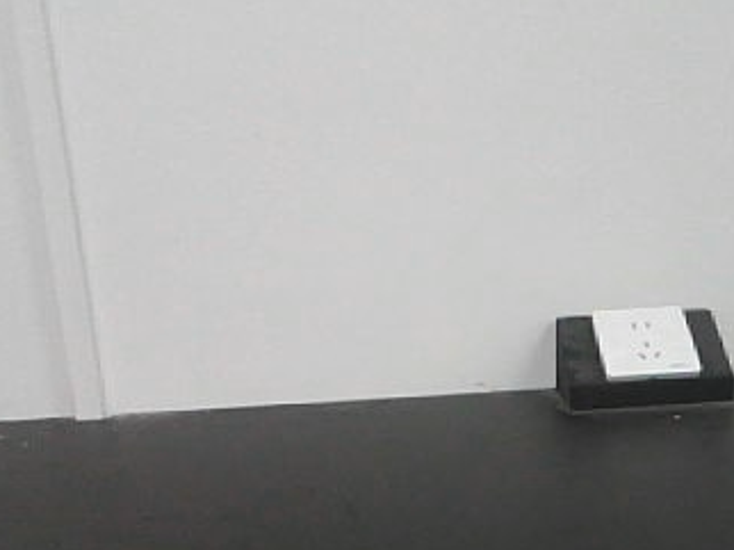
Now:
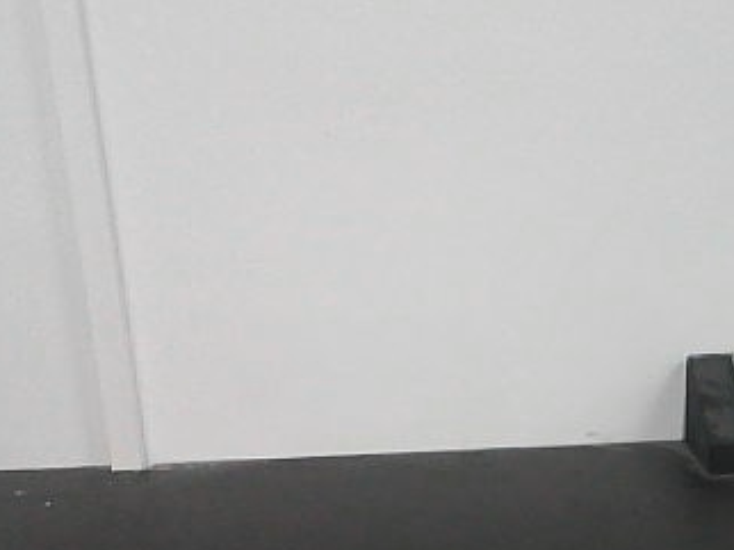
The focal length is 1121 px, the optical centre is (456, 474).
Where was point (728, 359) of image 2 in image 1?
[587, 319]
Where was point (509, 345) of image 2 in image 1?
[409, 310]
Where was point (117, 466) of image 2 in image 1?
[80, 417]
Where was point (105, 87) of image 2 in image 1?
[67, 97]
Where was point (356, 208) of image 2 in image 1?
[279, 197]
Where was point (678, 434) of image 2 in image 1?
[550, 383]
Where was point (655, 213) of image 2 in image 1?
[525, 200]
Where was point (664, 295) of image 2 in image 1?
[535, 268]
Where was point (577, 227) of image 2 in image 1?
[462, 212]
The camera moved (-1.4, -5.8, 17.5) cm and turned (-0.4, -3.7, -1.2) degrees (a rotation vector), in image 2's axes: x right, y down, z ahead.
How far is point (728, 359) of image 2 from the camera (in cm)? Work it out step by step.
In image 1: (587, 319)
Lens distortion: small
Corrected for the turn = (587, 319) rotated by (0.4, 3.7, 1.2) degrees = (665, 313)
Parallax in x = 665 - 728 = -63 px
Pixels from centre = 665 - 456 = 209 px
Depth = (focal length * move right - pixels from centre * move ahead) / parallax = (1121 * (-1.4) - 209 * 17.5) / (-63) = (-1569.4 - 3657.5) / (-63) = -5226.9 / (-63) = 83.0 cm
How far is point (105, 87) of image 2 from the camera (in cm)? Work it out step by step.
In image 1: (67, 97)
Lens distortion: small
Corrected for the turn = (67, 97) rotated by (0.4, 3.7, 1.2) degrees = (153, 89)
Parallax in x = 153 - 105 = 48 px
Pixels from centre = 153 - 456 = -303 px
Depth = (focal length * move right - pixels from centre * move ahead) / parallax = (1121 * (-1.4) - (-303) * 17.5) / 48 = (-1569.4 - (-5302.5)) / 48 = 3733.1 / 48 = 77.8 cm
